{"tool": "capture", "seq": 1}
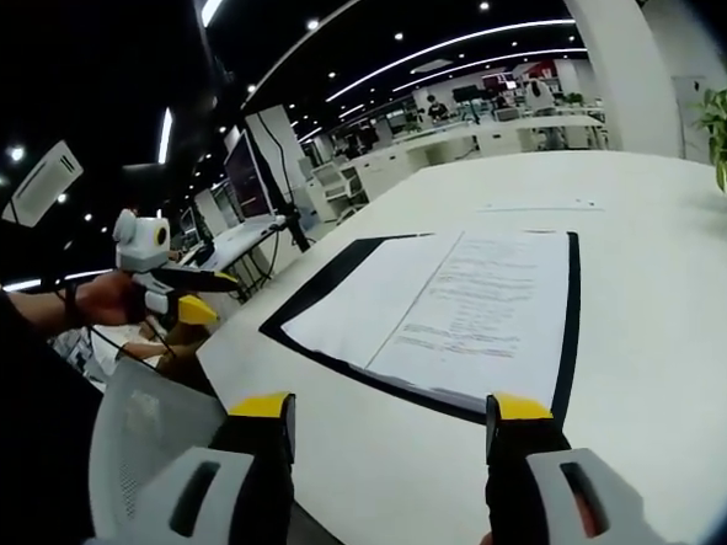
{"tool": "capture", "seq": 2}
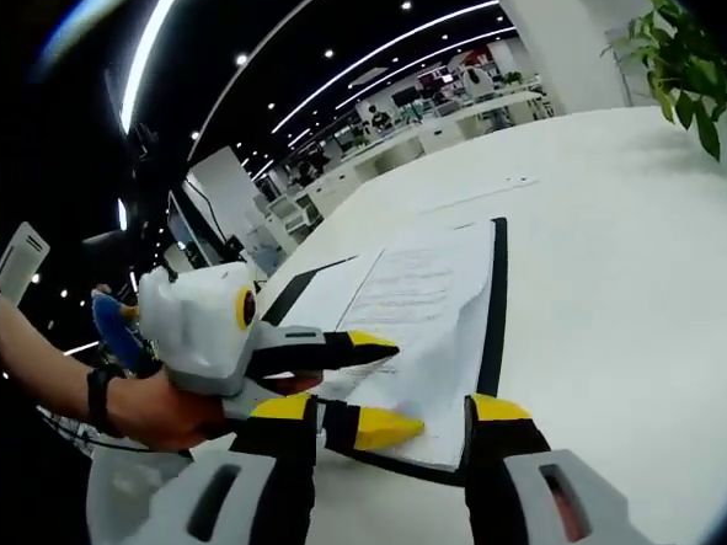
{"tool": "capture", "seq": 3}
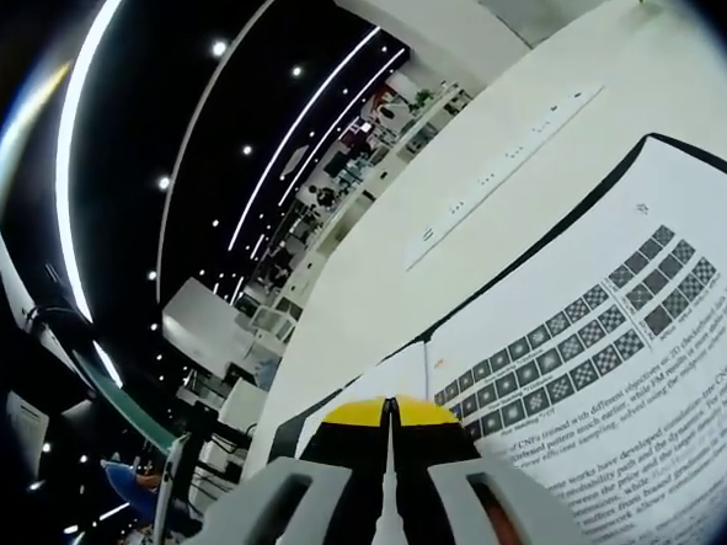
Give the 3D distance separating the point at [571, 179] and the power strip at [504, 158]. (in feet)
Approximately 0.4ft

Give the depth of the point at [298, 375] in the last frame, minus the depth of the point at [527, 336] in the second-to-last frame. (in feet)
0.8ft

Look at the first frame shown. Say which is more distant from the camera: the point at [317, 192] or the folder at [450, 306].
The point at [317, 192]

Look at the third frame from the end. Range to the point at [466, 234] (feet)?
Approximately 1.4ft

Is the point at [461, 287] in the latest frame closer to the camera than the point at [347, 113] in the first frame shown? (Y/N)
Y

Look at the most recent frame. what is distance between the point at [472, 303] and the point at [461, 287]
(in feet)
Approximately 0.1ft

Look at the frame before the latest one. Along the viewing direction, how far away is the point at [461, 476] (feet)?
Approximately 0.4ft

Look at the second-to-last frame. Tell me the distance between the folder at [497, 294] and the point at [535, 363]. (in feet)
Approximately 0.3ft

